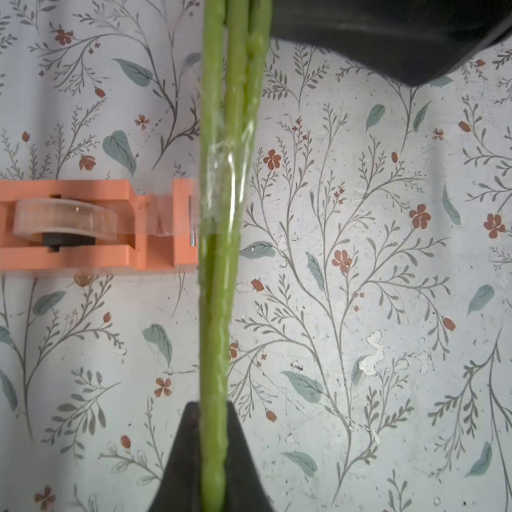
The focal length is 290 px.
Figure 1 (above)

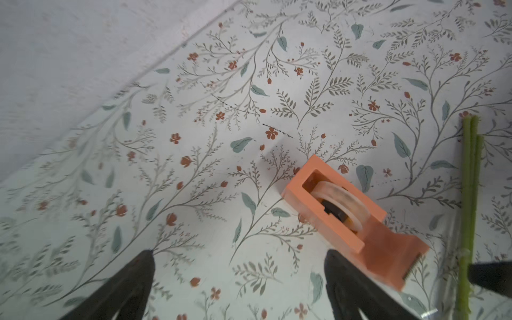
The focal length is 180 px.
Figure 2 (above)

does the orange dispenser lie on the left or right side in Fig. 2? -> right
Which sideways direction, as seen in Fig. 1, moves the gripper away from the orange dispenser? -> right
